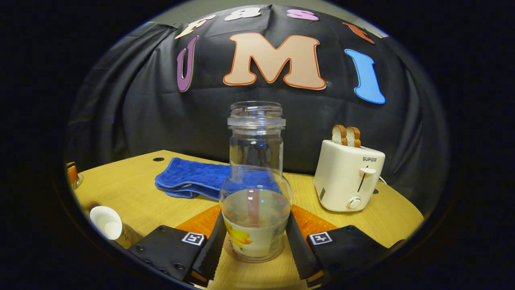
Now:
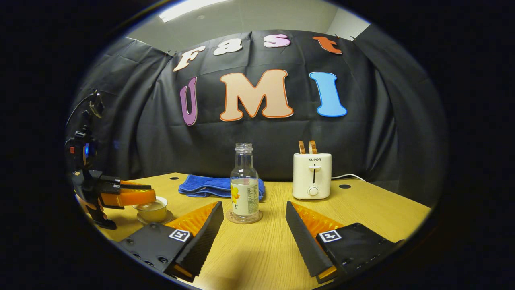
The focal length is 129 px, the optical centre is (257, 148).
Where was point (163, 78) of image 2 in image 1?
[162, 46]
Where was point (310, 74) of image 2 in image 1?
[346, 50]
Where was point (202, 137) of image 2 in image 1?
[197, 106]
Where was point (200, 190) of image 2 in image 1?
[184, 188]
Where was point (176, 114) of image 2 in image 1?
[170, 80]
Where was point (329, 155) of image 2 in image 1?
[383, 155]
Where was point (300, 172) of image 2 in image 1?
[344, 175]
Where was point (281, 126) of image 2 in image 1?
[308, 100]
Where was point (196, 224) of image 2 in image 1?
on the gripper
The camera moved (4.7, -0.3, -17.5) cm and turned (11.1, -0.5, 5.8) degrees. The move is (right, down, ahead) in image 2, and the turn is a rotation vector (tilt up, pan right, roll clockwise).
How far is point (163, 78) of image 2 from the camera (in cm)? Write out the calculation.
Same point in image 1: (162, 46)
Lens distortion: too large to triangulate
Estimated depth ~ 74.7 cm
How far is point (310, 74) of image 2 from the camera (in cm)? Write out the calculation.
Same point in image 1: (346, 50)
Lens distortion: too large to triangulate
Estimated depth ~ 52.8 cm
